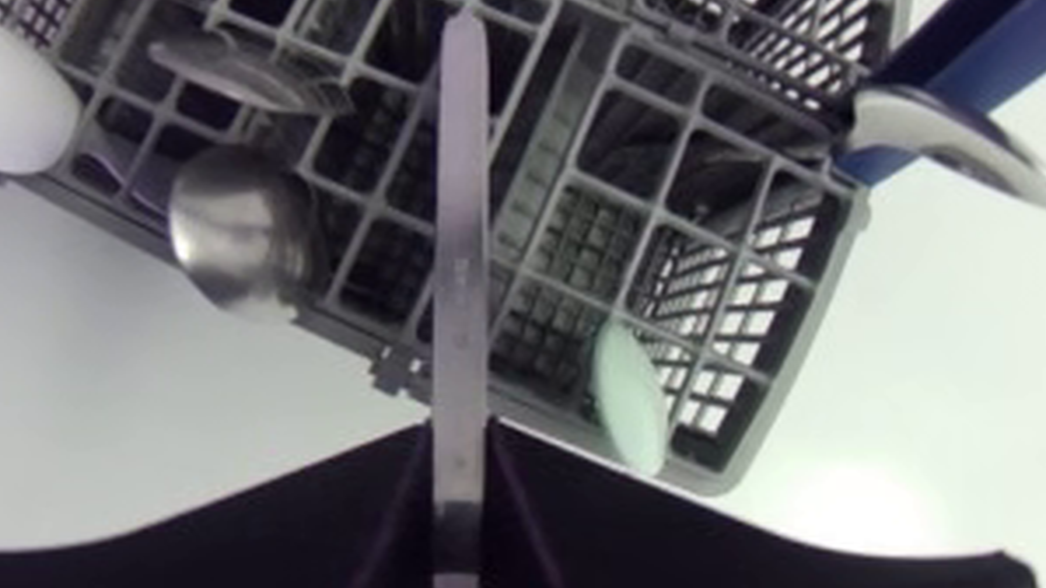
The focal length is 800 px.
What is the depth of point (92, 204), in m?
0.135
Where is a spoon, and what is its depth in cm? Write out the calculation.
Location: (239, 204)
Edges: (244, 148), (244, 313)
Size in the image = 313 − 148 = 165 px
Actual size ≈ 2.5 cm
Distance from the camera = focal length × actual size ÷ size in the image = 800 × 2.5 ÷ 165 = 12.1 cm
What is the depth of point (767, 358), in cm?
13.5
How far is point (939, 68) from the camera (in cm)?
10.3
